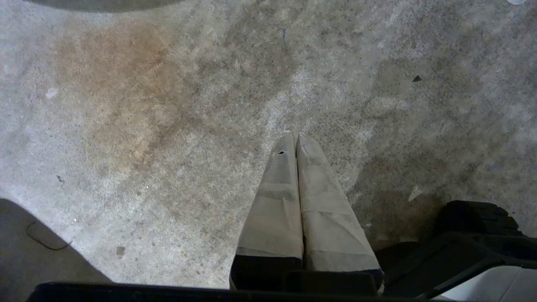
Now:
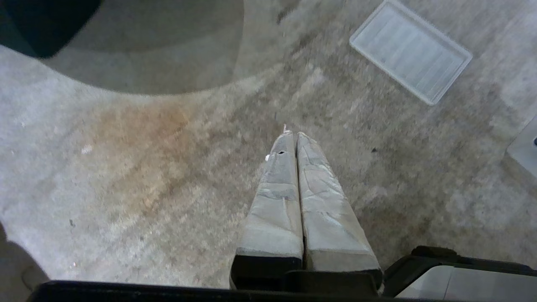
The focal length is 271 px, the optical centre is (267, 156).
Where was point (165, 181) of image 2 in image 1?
[152, 129]
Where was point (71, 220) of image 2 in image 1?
[59, 176]
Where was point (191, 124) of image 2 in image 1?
[174, 53]
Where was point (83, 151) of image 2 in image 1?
[47, 95]
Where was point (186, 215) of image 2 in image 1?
[183, 167]
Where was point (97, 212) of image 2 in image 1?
[83, 166]
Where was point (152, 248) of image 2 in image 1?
[151, 203]
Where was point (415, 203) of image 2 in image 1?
[462, 146]
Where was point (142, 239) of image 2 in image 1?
[139, 193]
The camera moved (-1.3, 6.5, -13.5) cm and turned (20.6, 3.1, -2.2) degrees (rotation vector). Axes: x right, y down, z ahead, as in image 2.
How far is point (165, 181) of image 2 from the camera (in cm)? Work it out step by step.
Same point in image 1: (152, 129)
Lens distortion: small
Corrected for the turn = (152, 129) rotated by (-20.6, -3.1, 2.2) degrees = (130, 224)
Disparity in y = 224 − 181 = 43 px
Pixels from centre = 224 − 156 = 68 px
Depth = (focal length × move down − pixels from centre × move ahead) / disparity = (271 × 6.5 − 68 × (-13.5)) / 43 = (1761.5 − (-918)) / 43 = 2679.5 / 43 = 62.3 cm
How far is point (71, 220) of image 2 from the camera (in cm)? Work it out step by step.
Same point in image 1: (59, 176)
Lens distortion: small
Corrected for the turn = (59, 176) rotated by (-20.6, -3.1, 2.2) degrees = (10, 275)
Disparity in x = 10 − 71 = -61 px
Pixels from centre = 10 − 267 = -257 px
Depth = (focal length × move right − pixels from centre × move ahead) / disparity = (271 × (-1.3) − (-257) × (-13.5)) / (-61) = (-352.3 − 3469.5) / (-61) = -3821.8 / (-61) = 62.7 cm
